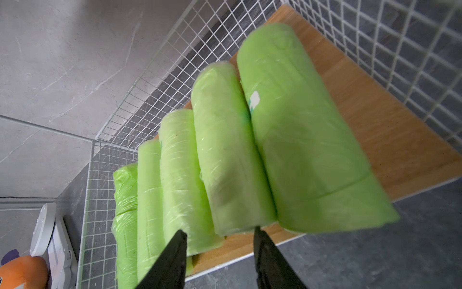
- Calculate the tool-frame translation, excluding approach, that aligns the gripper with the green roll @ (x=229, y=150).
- right by 0.004 m, up by 0.036 m
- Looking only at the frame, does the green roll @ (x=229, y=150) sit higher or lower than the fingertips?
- higher
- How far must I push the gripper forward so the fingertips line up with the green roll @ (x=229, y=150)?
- 0.034 m
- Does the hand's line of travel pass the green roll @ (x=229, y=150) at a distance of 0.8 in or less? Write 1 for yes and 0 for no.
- 0
